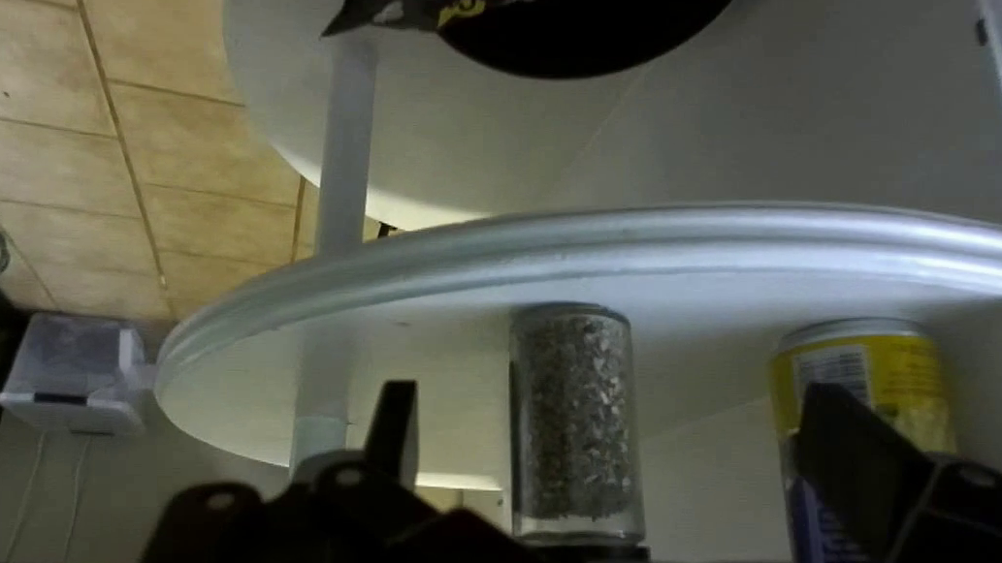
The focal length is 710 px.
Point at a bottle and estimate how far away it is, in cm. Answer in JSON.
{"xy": [576, 426], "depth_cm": 22.8}
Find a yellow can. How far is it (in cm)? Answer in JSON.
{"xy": [908, 376], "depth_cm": 24.2}
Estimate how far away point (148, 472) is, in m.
2.338
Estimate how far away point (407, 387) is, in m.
0.152
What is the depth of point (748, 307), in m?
0.242
